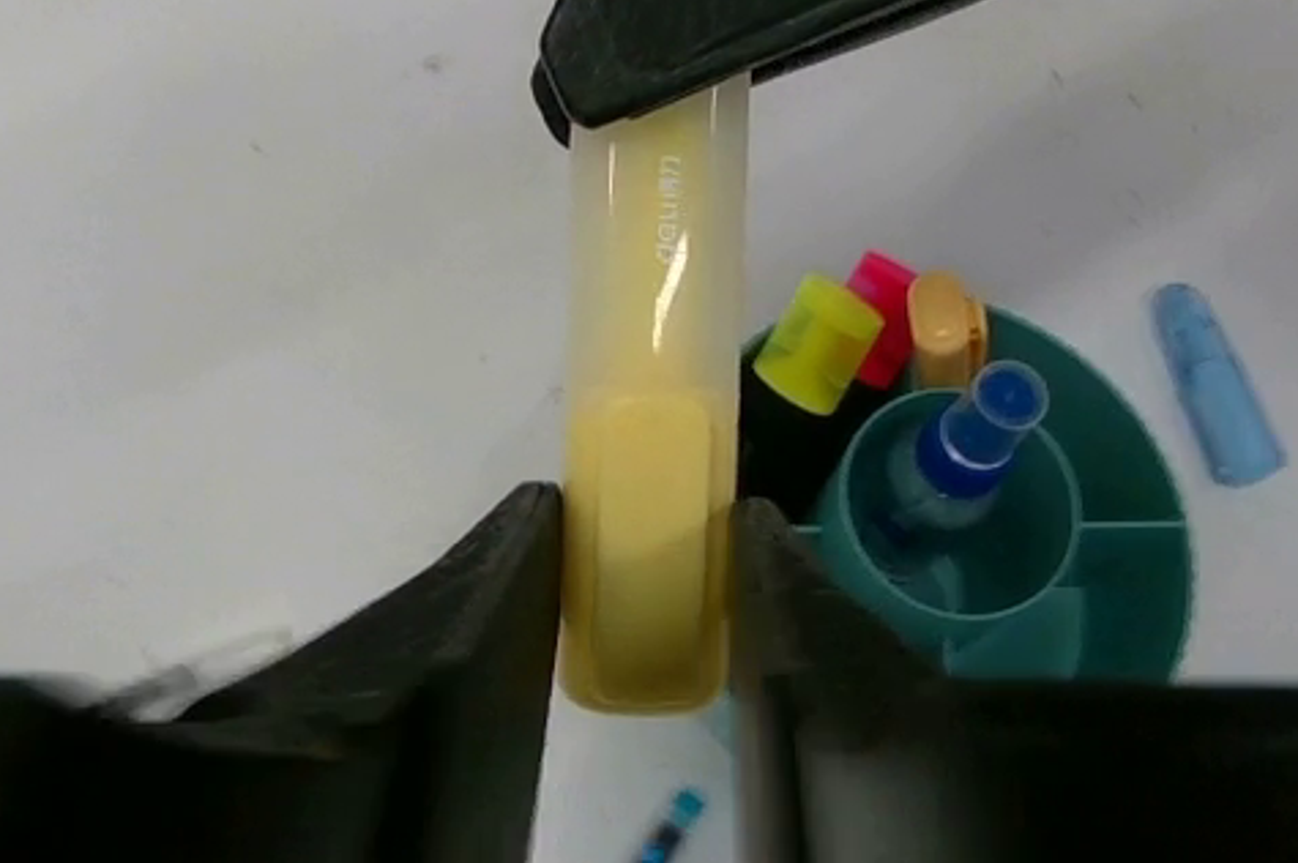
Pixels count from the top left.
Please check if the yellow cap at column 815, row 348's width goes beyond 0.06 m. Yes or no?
no
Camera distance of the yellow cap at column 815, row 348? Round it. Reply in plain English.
Depth: 0.30 m.
